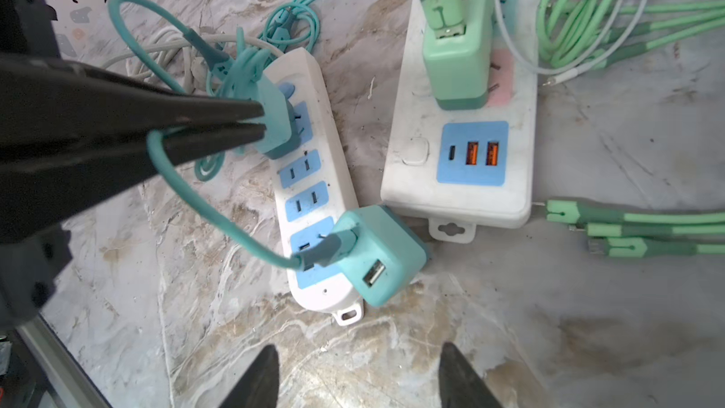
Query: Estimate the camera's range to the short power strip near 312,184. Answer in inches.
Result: 8.0 inches
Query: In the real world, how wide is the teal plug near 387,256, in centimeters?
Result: 4.2 centimeters
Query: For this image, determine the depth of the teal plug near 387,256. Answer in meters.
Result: 0.133 meters
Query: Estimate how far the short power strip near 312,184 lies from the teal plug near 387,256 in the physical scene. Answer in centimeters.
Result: 8.8 centimeters
